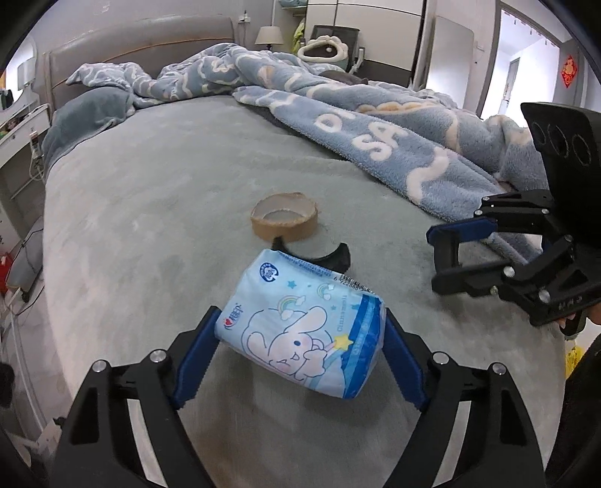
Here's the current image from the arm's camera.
The real-world distance between pixel (267, 305) and pixel (437, 214) is approximately 21.5 centimetres.
The photo places pixel (244, 70) at a depth of 48.5 centimetres.
The camera sees pixel (444, 271) at a depth of 11.4 centimetres.
Between pixel (437, 214) and pixel (415, 360), the one that comes first in depth is pixel (415, 360).
From the viewpoint of this photo, pixel (267, 305) is 10.6 centimetres away.
